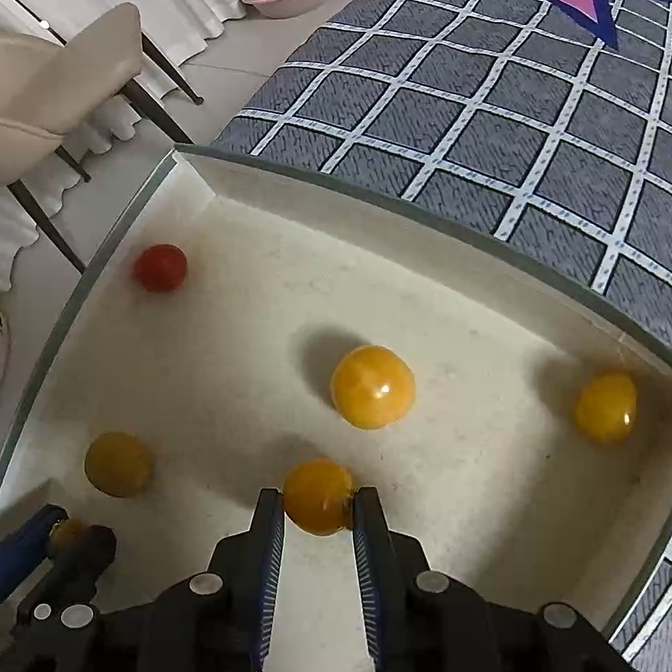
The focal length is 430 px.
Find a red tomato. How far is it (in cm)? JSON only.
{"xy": [161, 264], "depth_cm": 15.5}
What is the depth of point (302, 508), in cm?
11.7
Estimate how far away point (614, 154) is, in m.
0.122
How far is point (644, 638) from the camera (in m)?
0.091
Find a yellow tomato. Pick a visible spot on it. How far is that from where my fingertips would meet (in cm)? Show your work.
Where the fingertips would meet: at (319, 512), depth ≈ 12.9 cm
Yellow tomato: at (373, 383), depth ≈ 11.4 cm
Forward = object depth - fingertip depth = 11.4 - 12.9 = -1.5 cm
Right of the fingertips ≈ 1.5 cm
Down from the fingertips ≈ -4.0 cm
Distance = √(forward² + right² + down²) = √((-1.5)² + 1.5² + (-4.0)²) = 4.5 cm
